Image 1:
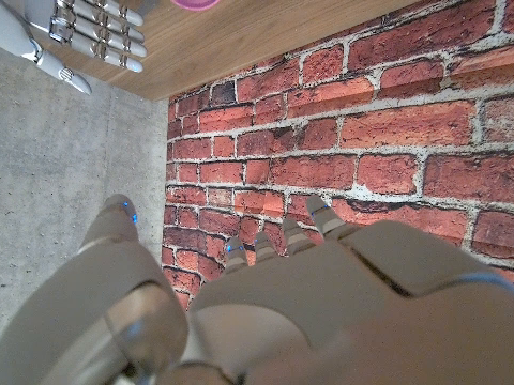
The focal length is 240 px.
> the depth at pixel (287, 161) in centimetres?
55.2
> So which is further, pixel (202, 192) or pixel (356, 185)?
pixel (202, 192)
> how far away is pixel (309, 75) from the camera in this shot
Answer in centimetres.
53.7
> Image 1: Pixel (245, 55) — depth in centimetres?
58.2
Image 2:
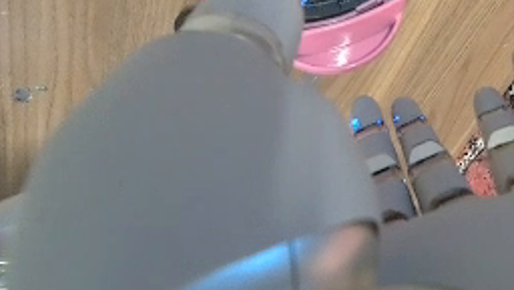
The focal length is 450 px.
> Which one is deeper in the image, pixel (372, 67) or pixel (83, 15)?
pixel (372, 67)
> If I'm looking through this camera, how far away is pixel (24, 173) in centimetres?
47.8
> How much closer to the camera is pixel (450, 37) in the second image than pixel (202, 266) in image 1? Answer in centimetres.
32.2
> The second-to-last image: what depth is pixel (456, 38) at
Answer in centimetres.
39.0
